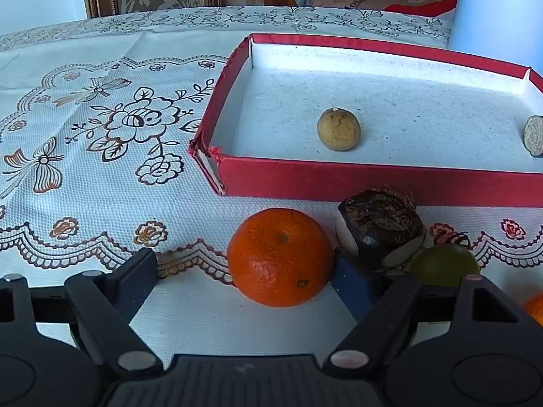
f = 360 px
For a loop over y counting up from 0 in top-left-origin pixel coordinates, which is reached first, the orange at (x=278, y=254) or the small round fruit at (x=338, y=126)? Format: JSON
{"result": "the small round fruit"}

Scanning upward from the bottom edge of the image, which of the orange at (x=278, y=254) or the small round fruit at (x=338, y=126) do you hit last? Format: JSON
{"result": "the small round fruit"}

To slide the tray at (x=442, y=119) to the horizontal centre of the photo, which way should it move, right or left? Format: JSON
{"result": "left"}

